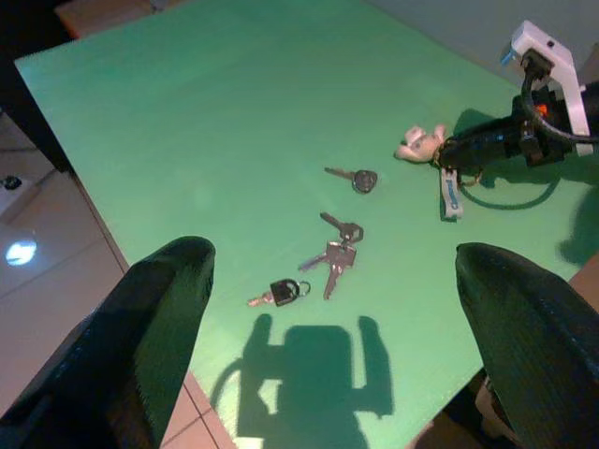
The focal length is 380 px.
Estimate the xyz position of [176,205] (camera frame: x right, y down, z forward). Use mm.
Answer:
(-120, -23, 353)

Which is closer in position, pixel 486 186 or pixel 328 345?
pixel 328 345

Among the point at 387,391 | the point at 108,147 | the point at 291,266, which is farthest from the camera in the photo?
the point at 108,147

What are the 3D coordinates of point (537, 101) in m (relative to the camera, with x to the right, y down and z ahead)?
(0.179, -0.099, 0.289)

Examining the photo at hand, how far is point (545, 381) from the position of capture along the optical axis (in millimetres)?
67

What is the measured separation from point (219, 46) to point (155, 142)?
18.4cm

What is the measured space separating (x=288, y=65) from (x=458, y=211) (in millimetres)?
280

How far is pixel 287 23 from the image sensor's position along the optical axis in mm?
522

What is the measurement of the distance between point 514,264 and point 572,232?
1.057 feet

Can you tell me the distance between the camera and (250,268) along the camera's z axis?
12.49 inches

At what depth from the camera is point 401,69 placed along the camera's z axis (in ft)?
1.53

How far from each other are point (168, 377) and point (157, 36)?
21.59 inches

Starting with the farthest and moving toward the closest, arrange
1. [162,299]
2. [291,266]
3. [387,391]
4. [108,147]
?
[108,147] → [291,266] → [387,391] → [162,299]

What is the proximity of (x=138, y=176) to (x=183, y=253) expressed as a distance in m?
0.32

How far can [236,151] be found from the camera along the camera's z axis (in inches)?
15.39

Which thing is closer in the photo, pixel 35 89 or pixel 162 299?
pixel 162 299

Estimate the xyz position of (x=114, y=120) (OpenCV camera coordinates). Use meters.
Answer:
(-0.212, -0.122, 0.416)

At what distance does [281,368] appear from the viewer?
27.6 cm

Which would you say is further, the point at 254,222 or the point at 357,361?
the point at 254,222

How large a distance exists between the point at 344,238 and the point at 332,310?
66 mm

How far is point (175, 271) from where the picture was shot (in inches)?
3.04

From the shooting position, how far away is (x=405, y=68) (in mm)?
468

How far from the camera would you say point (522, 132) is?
290mm
